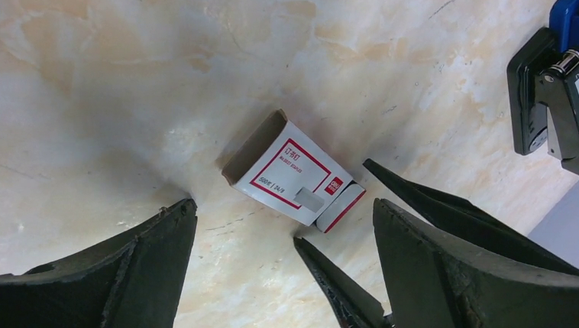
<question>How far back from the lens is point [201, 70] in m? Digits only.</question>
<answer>0.119</answer>
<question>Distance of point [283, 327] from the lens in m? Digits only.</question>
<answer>0.281</answer>
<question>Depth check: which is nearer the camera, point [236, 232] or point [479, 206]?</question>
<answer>point [236, 232]</answer>
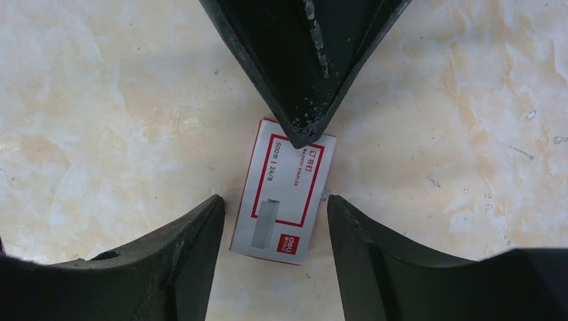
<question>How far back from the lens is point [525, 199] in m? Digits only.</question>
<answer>0.173</answer>
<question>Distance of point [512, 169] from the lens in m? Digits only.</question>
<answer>0.169</answer>
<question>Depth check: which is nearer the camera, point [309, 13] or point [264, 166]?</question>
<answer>point [309, 13]</answer>
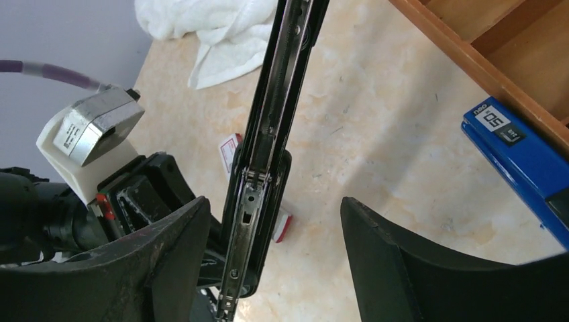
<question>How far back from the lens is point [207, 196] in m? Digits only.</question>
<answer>0.445</answer>
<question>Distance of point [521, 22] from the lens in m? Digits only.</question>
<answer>0.222</answer>
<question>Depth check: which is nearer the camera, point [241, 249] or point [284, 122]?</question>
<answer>point [284, 122]</answer>
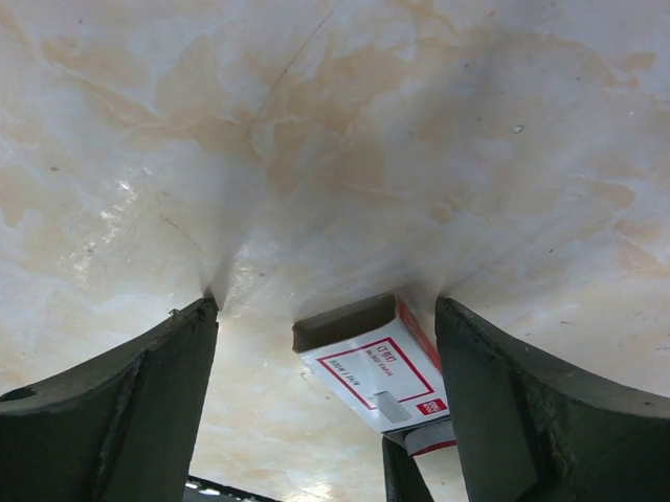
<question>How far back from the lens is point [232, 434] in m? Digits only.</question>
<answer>0.217</answer>
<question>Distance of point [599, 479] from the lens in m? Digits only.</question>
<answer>0.063</answer>
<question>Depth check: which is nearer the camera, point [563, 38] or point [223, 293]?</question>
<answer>point [563, 38]</answer>
